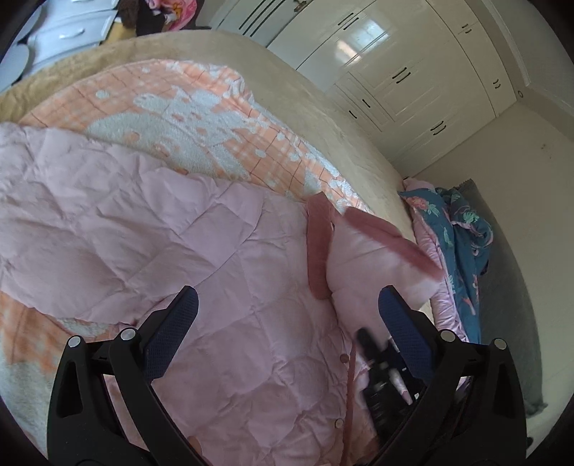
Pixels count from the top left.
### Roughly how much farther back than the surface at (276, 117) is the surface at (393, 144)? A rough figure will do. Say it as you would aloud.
One hundred seventy-six centimetres.

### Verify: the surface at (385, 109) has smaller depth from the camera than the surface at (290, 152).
No.

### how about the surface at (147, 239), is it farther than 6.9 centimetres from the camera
Yes.

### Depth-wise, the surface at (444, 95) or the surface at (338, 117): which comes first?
The surface at (338, 117).

